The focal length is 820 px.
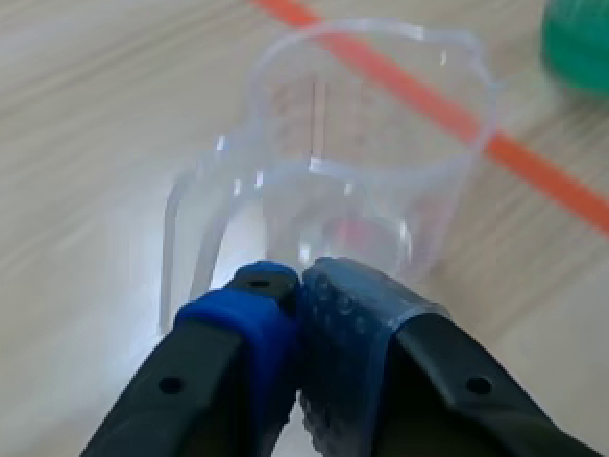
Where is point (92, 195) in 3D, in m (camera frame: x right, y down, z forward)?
(-0.101, -0.016, 0.386)

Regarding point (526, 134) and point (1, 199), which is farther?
point (526, 134)

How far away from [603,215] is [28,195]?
273mm

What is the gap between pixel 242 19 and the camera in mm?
497

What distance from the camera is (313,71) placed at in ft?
1.14

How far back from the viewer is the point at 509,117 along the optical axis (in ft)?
1.47

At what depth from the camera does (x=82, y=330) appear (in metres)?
0.33

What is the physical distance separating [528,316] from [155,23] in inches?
10.92

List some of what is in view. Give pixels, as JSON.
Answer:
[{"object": "clear beaker", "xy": [366, 159]}]

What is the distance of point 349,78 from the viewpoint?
0.35 metres

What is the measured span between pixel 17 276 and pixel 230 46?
19.8cm

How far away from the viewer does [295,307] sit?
0.362ft

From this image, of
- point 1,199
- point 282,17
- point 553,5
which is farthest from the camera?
point 282,17

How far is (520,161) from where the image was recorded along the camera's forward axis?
1.387 feet

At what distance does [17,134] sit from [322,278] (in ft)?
1.13

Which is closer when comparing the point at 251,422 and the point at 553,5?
the point at 251,422

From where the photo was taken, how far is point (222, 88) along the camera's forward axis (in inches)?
17.74

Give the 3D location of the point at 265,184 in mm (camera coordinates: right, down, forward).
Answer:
(-14, -15, 290)
